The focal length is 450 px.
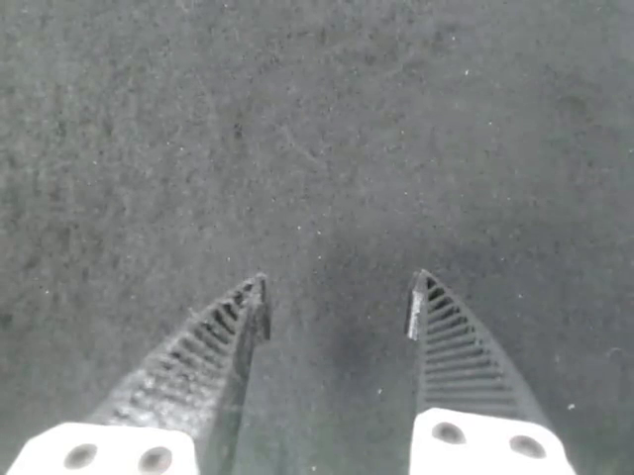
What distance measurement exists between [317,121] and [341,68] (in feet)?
0.071

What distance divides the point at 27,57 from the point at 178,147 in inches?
2.83

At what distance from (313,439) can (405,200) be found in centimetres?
8.4

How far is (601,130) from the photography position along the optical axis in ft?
0.510

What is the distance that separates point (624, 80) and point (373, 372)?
13.4cm

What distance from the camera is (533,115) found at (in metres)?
0.157

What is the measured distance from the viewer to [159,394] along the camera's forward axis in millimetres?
83

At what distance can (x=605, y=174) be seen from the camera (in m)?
0.153

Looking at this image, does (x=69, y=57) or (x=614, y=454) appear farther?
(x=69, y=57)

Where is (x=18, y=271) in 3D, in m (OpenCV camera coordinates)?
(-0.103, 0.014, 0.159)

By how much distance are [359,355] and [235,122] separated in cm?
9.2

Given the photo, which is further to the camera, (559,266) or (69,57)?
(69,57)

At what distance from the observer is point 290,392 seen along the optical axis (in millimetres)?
147

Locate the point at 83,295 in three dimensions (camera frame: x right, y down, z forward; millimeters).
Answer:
(-79, 22, 156)

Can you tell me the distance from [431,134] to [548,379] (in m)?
0.089

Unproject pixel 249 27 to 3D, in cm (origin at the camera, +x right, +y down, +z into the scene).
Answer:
(-2.3, -7.6, 16.9)

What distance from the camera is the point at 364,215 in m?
0.155

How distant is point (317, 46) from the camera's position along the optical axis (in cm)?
16.6

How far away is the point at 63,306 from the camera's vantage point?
15.6 cm

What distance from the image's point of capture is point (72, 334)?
154 millimetres
